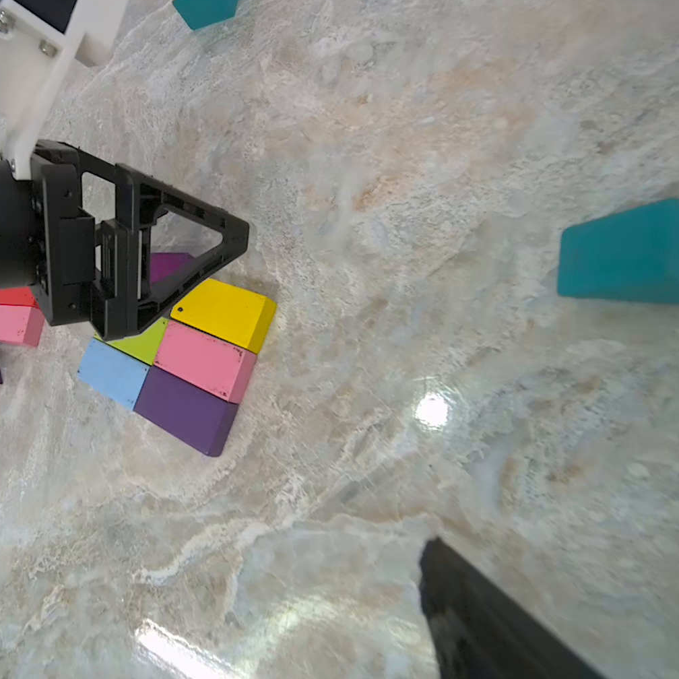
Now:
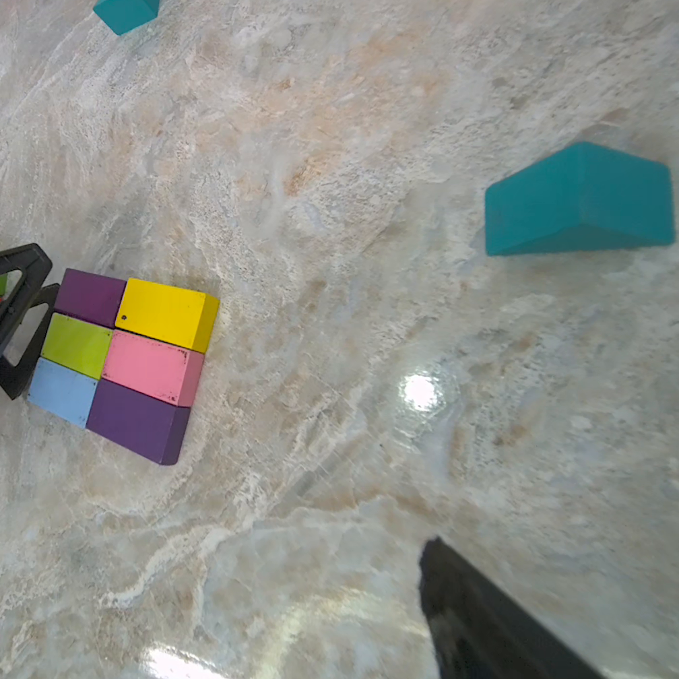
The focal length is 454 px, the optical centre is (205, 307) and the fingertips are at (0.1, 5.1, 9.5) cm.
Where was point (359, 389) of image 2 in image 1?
[413, 408]
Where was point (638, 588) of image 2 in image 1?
out of view
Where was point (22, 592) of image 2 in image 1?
[56, 557]
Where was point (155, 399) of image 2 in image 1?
[205, 392]
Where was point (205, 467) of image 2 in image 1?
[249, 463]
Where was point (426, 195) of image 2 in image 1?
[499, 227]
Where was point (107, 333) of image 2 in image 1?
[162, 322]
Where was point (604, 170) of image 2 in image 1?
out of view
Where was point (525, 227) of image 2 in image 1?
[603, 273]
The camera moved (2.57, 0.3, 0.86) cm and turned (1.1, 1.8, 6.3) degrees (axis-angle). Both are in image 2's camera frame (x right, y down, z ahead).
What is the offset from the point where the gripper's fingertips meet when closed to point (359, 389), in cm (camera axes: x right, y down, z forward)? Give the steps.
In image 1: (413, 408)
Lens distortion: small
Without the rotation = (413, 408) rotated by (-1.1, -1.8, -6.3) degrees = (407, 393)
Parallax in x = 407 - 359 = 48 px
Pixels from centre = 407 - 205 = 202 px
Depth = (focal length * move right - pixels from centre * move ahead) / parallax = (454 * 2.57 - 202 * 0.86) / 48 = (1166.78 - 173.72) / 48 = 993.06 / 48 = 20.7 cm
Right of the camera ~ 7.1 cm
Down from the camera ~ 3.5 cm
Offset = (right, down, depth) - fingertips = (7.1, 3.5, 20.7) - (0.1, 5.1, 9.5) = (7.0, -1.6, 11.2) cm
If I closed now, would that point be between the fingertips? no
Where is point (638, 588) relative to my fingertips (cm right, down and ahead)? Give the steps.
In image 1: out of view, so can't triangulate
Depth ~ 14.9 cm
Right of the camera ~ 14.3 cm
Down from the camera ~ 8.6 cm
Offset = (right, down, depth) - fingertips = (14.3, 8.6, 14.9) - (0.1, 5.1, 9.5) = (14.2, 3.5, 5.4) cm
If I closed now, would that point be between the fingertips? no
